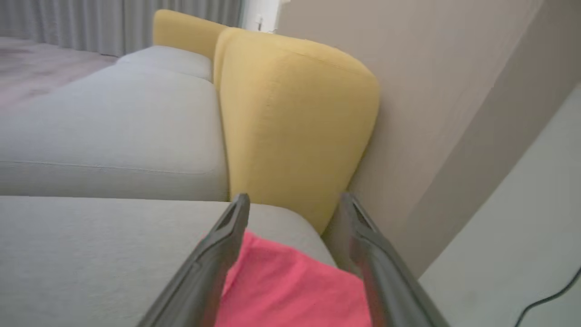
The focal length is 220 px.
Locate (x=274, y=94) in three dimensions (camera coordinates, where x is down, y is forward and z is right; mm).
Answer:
(-173, 442, -32)

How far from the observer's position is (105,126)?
0.559m

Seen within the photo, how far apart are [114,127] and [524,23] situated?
853 mm

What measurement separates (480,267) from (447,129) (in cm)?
39.3

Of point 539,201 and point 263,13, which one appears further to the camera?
point 263,13

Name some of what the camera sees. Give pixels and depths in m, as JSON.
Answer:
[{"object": "yellow backrest", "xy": [295, 113], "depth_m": 0.459}]

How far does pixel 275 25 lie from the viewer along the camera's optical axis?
57.90 inches

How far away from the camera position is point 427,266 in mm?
673

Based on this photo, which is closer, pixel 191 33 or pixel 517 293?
pixel 517 293

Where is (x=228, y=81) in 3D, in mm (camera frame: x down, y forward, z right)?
(-428, 954, -268)

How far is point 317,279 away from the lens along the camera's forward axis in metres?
0.256

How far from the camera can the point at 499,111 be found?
37.9 cm

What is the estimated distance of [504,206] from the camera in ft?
1.688

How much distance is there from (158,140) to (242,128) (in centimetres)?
24.5

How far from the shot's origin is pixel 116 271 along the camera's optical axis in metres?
0.257

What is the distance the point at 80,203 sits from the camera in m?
0.341

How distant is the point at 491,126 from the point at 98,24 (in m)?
3.974
